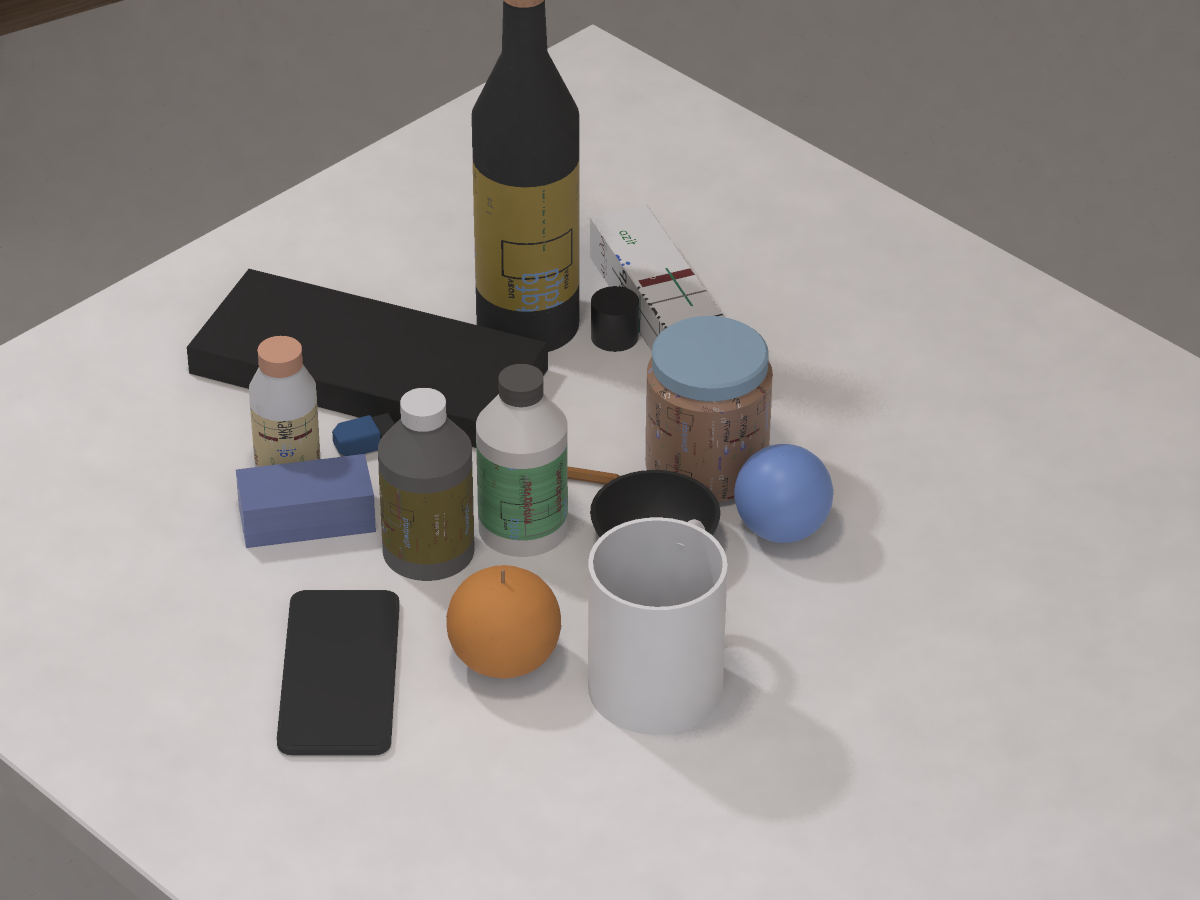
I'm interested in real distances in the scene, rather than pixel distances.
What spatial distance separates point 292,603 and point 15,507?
8.91 inches

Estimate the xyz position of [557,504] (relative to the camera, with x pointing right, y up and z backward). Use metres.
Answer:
(-0.029, -0.037, -2.336)

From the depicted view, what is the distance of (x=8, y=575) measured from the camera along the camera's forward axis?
2334mm

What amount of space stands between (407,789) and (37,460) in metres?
0.423

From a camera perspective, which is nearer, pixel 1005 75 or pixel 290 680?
pixel 290 680

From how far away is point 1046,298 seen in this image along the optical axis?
101.41 inches

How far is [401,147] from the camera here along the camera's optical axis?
2723 millimetres

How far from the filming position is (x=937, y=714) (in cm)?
223.4

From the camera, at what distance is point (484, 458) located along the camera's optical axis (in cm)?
231.1

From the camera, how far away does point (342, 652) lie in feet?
7.432

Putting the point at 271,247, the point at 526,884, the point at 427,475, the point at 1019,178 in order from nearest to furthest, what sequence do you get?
the point at 526,884 < the point at 427,475 < the point at 271,247 < the point at 1019,178

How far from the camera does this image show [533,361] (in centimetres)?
247.3

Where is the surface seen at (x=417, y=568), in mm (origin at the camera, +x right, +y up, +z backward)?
(-123, -80, -2325)

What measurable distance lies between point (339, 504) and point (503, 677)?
0.193 m

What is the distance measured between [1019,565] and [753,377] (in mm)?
222

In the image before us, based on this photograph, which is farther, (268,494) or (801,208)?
(801,208)

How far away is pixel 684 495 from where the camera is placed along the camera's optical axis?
2.374m
